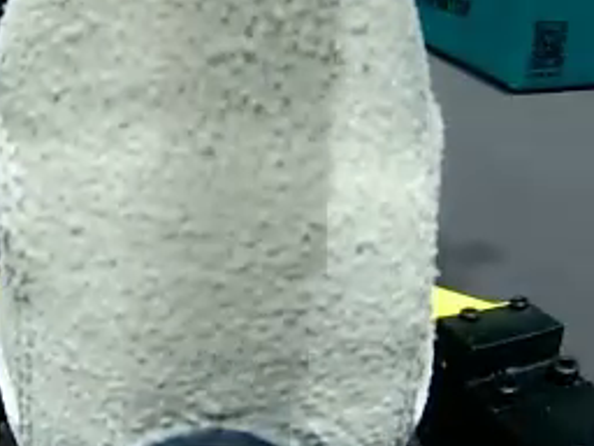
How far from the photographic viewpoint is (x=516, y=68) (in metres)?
0.374

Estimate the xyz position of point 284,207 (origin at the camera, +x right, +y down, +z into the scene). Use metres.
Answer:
(-0.001, -0.002, 0.054)

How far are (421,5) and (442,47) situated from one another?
0.068 m

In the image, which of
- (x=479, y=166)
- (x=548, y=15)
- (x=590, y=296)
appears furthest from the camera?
(x=548, y=15)

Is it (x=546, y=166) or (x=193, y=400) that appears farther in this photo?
(x=546, y=166)

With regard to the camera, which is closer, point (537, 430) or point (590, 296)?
point (537, 430)

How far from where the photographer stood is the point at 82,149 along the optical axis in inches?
1.98

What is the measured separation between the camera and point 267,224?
54 mm

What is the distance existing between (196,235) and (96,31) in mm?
25

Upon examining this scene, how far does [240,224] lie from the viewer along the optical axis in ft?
0.174

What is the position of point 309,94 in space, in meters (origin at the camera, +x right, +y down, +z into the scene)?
(0.002, -0.014, 0.053)

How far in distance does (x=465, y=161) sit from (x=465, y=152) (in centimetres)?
1.3

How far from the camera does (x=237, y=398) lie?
0.055 meters

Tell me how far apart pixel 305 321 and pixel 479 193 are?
20.6 centimetres

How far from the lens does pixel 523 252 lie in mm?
197

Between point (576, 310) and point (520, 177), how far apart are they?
0.109 m

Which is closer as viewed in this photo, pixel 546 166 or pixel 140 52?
pixel 140 52

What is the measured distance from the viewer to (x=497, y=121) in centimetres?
32.6

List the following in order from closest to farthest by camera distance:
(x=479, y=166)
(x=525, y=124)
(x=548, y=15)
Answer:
(x=479, y=166), (x=525, y=124), (x=548, y=15)

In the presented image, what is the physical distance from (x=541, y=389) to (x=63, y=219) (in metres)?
0.075

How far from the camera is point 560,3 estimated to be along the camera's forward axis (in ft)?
1.130

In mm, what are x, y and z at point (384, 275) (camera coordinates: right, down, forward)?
(11, 7, 60)

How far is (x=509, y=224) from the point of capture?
8.50 inches
